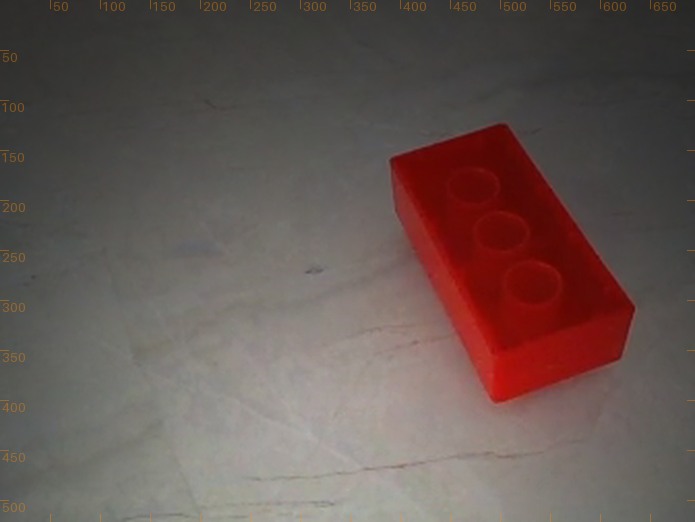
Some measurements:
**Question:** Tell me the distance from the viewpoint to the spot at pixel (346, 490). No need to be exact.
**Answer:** approx. 17 cm

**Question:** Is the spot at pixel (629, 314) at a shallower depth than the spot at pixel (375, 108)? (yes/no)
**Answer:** yes

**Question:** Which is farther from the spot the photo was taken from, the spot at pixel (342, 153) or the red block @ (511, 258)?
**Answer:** the spot at pixel (342, 153)

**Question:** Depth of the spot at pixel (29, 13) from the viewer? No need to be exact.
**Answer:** approx. 31 cm

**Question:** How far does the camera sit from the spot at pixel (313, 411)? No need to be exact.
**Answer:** approx. 19 cm

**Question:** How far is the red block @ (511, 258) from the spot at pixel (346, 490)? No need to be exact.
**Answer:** approx. 6 cm

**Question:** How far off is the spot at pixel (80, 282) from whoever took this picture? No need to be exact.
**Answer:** approx. 22 cm

